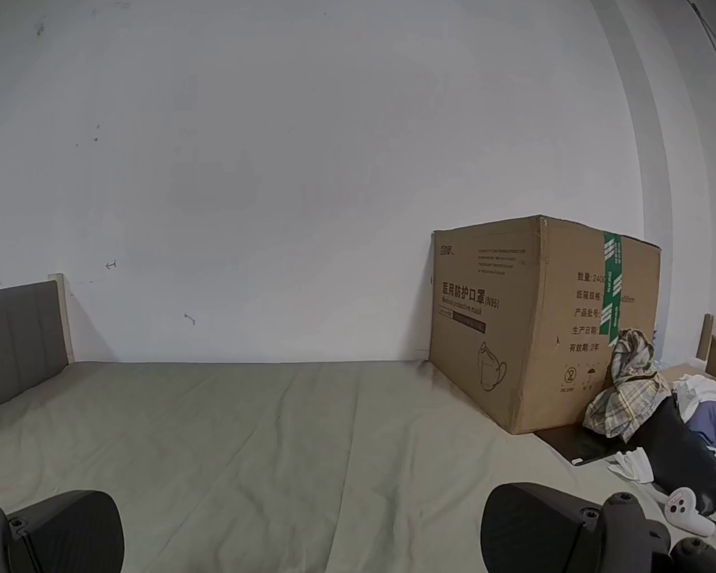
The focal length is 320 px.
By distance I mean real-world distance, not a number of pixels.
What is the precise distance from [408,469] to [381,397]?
331 mm

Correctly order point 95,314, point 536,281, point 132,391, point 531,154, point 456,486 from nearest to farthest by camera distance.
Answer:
point 456,486, point 536,281, point 132,391, point 95,314, point 531,154

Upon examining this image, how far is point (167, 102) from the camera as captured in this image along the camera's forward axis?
3.278 ft

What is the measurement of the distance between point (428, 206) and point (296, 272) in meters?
0.557

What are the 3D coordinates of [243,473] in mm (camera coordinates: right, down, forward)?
(-196, 329, 480)

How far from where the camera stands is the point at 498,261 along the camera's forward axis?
794 millimetres

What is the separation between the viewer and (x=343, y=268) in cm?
117.9

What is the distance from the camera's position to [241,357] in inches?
44.58

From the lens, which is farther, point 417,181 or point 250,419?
point 417,181

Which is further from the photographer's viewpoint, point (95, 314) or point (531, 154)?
point (531, 154)

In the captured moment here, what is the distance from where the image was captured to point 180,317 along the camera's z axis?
1081 millimetres

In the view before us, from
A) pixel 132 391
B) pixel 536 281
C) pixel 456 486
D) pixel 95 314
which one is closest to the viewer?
pixel 456 486

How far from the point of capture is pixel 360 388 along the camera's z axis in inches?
36.04

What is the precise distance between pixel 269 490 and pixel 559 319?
689 mm

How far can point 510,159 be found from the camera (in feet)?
4.104

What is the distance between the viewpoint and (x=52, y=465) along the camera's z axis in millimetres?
356

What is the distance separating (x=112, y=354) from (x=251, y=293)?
25.72 inches

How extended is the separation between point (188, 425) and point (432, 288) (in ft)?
3.181

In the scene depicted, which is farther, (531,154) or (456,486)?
(531,154)

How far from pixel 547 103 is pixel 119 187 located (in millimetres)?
1909

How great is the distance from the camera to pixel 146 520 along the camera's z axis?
1.029ft

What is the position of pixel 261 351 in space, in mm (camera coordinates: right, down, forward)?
(-356, 239, 1145)

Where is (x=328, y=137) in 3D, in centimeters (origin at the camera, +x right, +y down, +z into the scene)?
(-9.2, -55.2, 112.7)
